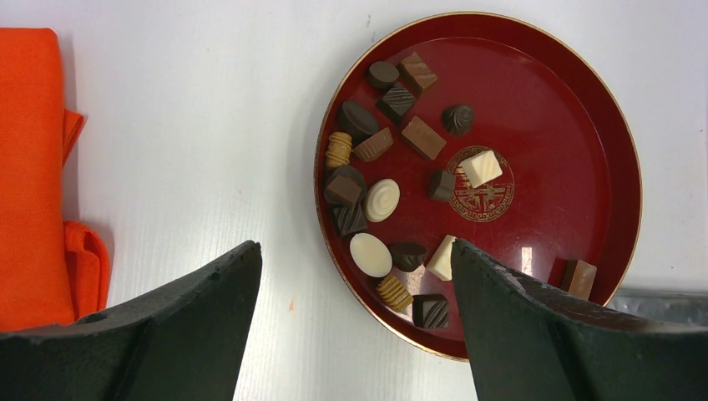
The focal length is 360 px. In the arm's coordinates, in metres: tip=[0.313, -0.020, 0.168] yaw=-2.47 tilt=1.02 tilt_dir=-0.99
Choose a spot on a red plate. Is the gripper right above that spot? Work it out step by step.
Red plate: at (553, 213)
Where the gripper would land: (331, 247)
Gap right in the image: about 0.211 m
Gap up in the image: about 0.031 m
Image right, in the arm's axes = (cos(yaw), sin(yaw)) = (cos(-2.47), sin(-2.47)) = (-0.783, -0.622)
Image up, in the arm's axes = (-sin(yaw), cos(yaw)) = (0.622, -0.783)
Move = gap right * image right + gap up * image up = 0.211 * (-0.783, -0.622) + 0.031 * (0.622, -0.783) = (-0.146, -0.156) m
Target = tip + move = (0.313, -0.020) + (-0.146, -0.156) = (0.167, -0.176) m
Distance to move = sqrt((-0.146)^2 + (-0.156)^2) = 0.214 m
Lined up (within 0.02 m)? 0.214 >= 0.02, so no
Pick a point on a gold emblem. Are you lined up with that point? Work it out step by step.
Gold emblem: at (480, 204)
Where the gripper would land: (331, 247)
Gap right in the image: about 0.137 m
Gap up in the image: about 0.038 m
Image right, in the arm's axes = (cos(yaw), sin(yaw)) = (cos(-2.47), sin(-2.47)) = (-0.783, -0.622)
Image up, in the arm's axes = (-sin(yaw), cos(yaw)) = (0.622, -0.783)
Move = gap right * image right + gap up * image up = 0.137 * (-0.783, -0.622) + 0.038 * (0.622, -0.783) = (-0.084, -0.115) m
Target = tip + move = (0.313, -0.020) + (-0.084, -0.115) = (0.229, -0.135) m
Distance to move = sqrt((-0.084)^2 + (-0.115)^2) = 0.142 m
Lined up (within 0.02 m)? 0.142 >= 0.02, so no
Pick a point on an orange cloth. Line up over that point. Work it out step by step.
Orange cloth: at (53, 287)
Where the gripper would land: (331, 247)
Gap right in the image: about -0.195 m
Gap up in the image: about -0.027 m
Image right, in the arm's axes = (cos(yaw), sin(yaw)) = (cos(-2.47), sin(-2.47)) = (-0.783, -0.622)
Image up, in the arm's axes = (-sin(yaw), cos(yaw)) = (0.622, -0.783)
Move = gap right * image right + gap up * image up = -0.195 * (-0.783, -0.622) + (-0.027) * (0.622, -0.783) = (0.136, 0.142) m
Target = tip + move = (0.313, -0.020) + (0.136, 0.142) = (0.449, 0.122) m
Distance to move = sqrt(0.136^2 + 0.142^2) = 0.197 m
Lined up already (within 0.02 m)? 0.197 >= 0.02, so no
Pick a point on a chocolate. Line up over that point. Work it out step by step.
Chocolate: at (423, 139)
Where the gripper would land: (331, 247)
Gap right in the image: about 0.078 m
Gap up in the image: about 0.090 m
Image right, in the arm's axes = (cos(yaw), sin(yaw)) = (cos(-2.47), sin(-2.47)) = (-0.783, -0.622)
Image up, in the arm's axes = (-sin(yaw), cos(yaw)) = (0.622, -0.783)
Move = gap right * image right + gap up * image up = 0.078 * (-0.783, -0.622) + 0.090 * (0.622, -0.783) = (-0.005, -0.119) m
Target = tip + move = (0.313, -0.020) + (-0.005, -0.119) = (0.308, -0.139) m
Distance to move = sqrt((-0.005)^2 + (-0.119)^2) = 0.119 m
Lined up already (within 0.02 m)? 0.119 >= 0.02, so no
